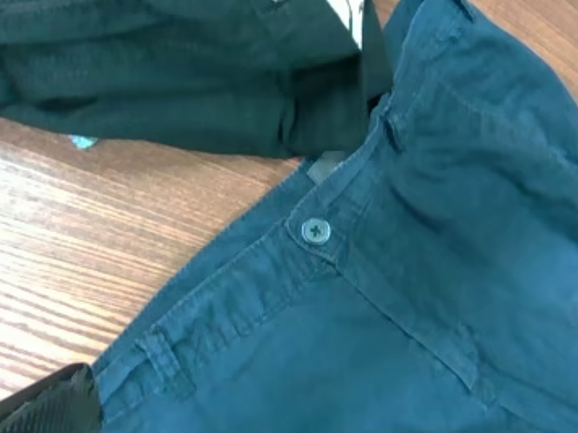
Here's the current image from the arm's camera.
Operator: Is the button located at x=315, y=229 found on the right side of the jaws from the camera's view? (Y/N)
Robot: N
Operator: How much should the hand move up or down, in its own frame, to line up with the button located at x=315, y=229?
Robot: down: 8.4 centimetres
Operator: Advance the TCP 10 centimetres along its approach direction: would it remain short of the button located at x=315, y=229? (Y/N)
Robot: Y
